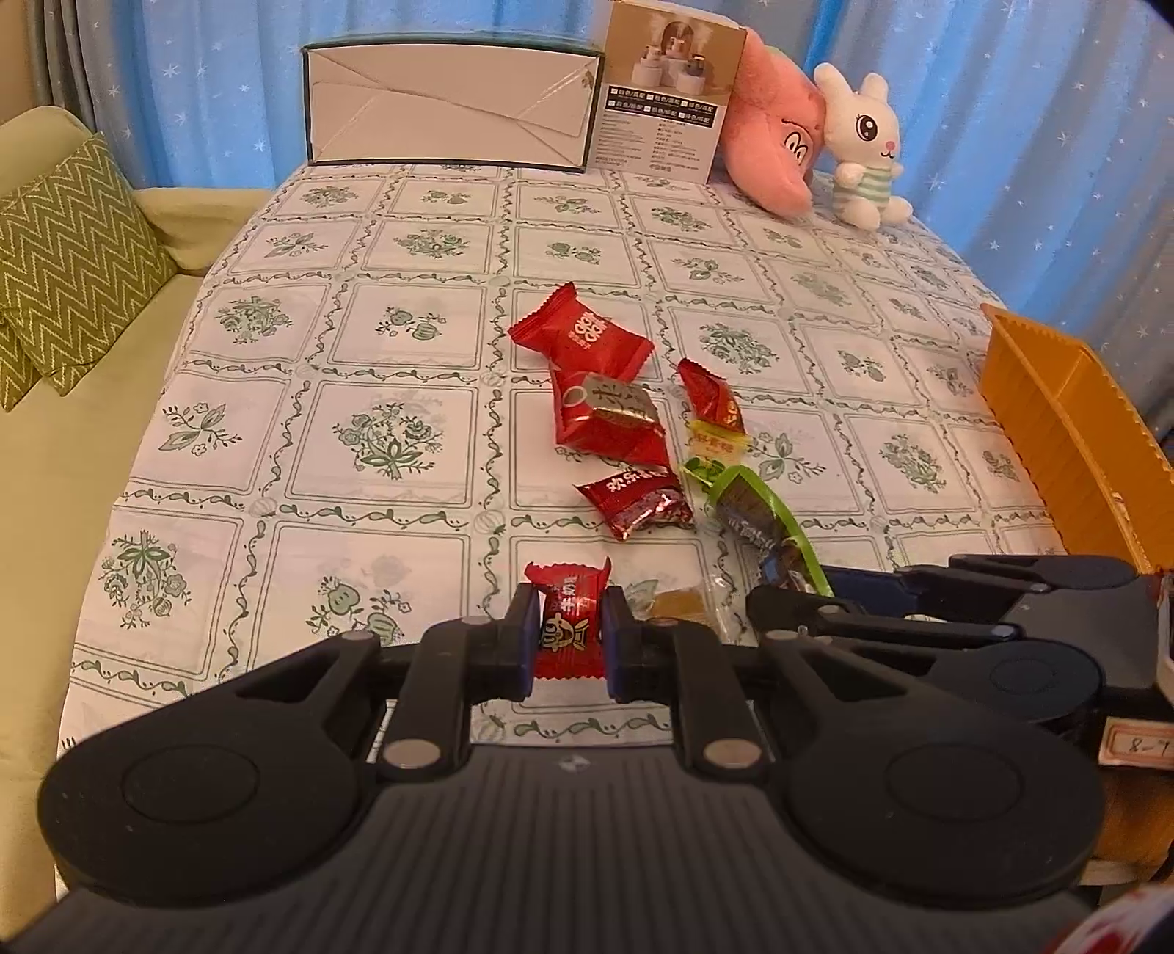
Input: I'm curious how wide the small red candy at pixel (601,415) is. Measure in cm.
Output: 4 cm
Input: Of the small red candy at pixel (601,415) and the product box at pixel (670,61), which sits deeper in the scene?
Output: the product box
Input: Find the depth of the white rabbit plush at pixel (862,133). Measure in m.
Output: 0.45 m
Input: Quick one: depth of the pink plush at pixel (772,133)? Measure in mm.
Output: 472 mm
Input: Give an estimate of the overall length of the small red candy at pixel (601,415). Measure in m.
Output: 0.05 m
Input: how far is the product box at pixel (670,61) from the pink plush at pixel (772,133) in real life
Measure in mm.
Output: 135 mm
